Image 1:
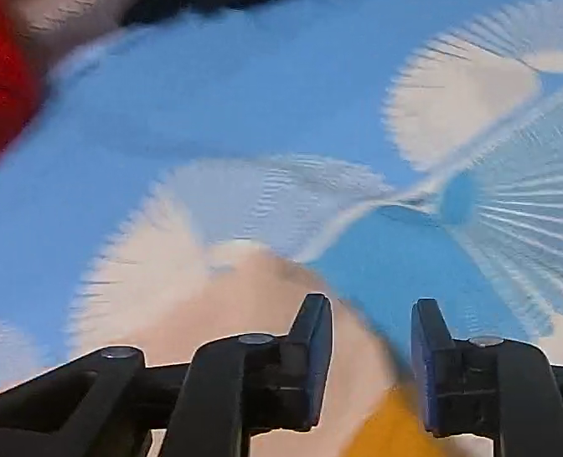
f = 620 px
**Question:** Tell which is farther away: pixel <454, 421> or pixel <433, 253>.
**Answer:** Pixel <433, 253>

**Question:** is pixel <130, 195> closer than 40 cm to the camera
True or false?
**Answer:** False

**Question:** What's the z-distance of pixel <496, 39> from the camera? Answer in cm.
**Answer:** About 52.7 cm

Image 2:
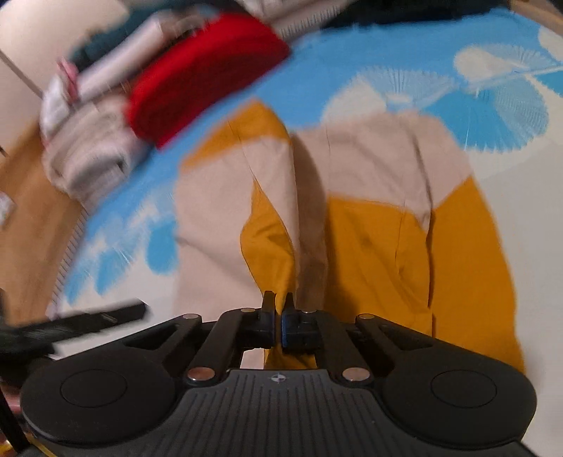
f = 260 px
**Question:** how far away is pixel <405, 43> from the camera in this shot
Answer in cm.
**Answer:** About 47.2 cm

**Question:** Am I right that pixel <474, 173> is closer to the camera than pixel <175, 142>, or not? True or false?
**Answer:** True

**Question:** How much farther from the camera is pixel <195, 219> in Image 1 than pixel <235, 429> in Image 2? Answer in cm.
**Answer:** 48.0 cm

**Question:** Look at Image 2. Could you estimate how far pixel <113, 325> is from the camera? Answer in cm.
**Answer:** About 17.2 cm

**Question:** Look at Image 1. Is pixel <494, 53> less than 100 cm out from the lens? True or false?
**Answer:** True

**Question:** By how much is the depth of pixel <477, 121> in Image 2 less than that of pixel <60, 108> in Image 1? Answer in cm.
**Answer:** 55.8 cm

